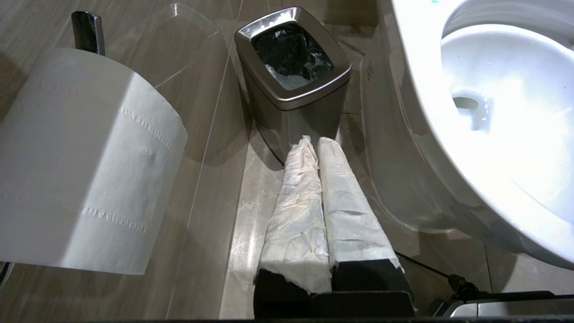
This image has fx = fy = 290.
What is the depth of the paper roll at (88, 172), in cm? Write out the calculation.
Physical span ≈ 10.1 cm
Endpoints: (78, 269), (102, 54)
Span in pixels = √((102 - 78)² + (269 - 54)²) = 216 px
Depth = focal length × physical span / span in pixels = 290 × 10.1 / 216 = 13.6 cm
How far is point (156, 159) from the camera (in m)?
0.168
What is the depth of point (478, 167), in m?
0.319
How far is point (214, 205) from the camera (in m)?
0.557
